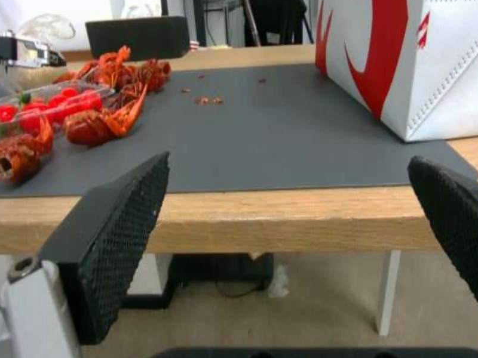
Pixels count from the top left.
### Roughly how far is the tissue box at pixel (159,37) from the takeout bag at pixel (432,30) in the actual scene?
around 25.6 in

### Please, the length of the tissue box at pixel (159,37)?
around 9.7 in

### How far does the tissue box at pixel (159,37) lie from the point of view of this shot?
around 29.0 in

